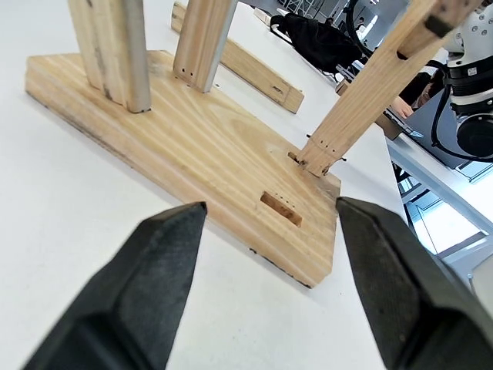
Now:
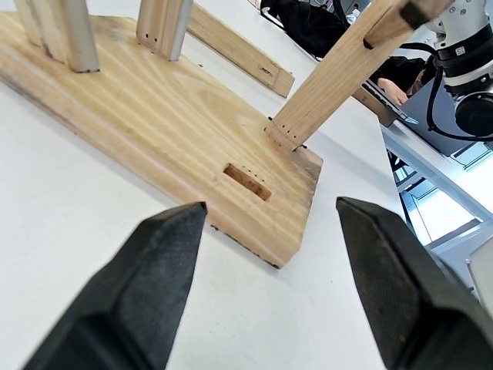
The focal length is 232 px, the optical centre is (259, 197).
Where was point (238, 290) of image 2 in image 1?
[257, 301]
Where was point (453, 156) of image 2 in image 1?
[458, 168]
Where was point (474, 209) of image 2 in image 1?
[479, 222]
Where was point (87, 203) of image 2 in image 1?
[127, 220]
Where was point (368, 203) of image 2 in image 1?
on the gripper
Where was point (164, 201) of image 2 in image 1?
hidden
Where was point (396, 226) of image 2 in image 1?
on the gripper
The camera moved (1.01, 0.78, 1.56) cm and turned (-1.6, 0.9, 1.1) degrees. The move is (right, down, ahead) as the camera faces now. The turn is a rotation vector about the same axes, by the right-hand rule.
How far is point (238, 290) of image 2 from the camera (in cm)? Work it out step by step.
Match in image 1: (257, 301)
Lens distortion: small
Without the rotation = (257, 301) rotated by (1.6, -0.9, -1.1) degrees = (255, 293)
Disparity in x = 255 - 238 = 17 px
Pixels from centre = 255 - 259 = -4 px
Depth = (focal length · move right - pixels from centre · move ahead) / disparity = (232 · 1.01 - (-4) · 1.56) / 17 = (234.32 - (-6.24)) / 17 = 240.56 / 17 = 14.2 cm
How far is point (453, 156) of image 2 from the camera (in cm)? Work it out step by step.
Match in image 1: (458, 168)
Lens distortion: small
Without the rotation = (458, 168) rotated by (1.6, -0.9, -1.1) degrees = (452, 158)
Disparity in y = 158 - 156 = 2 px, too small to triangulate
Depth ≈ 87.5 cm
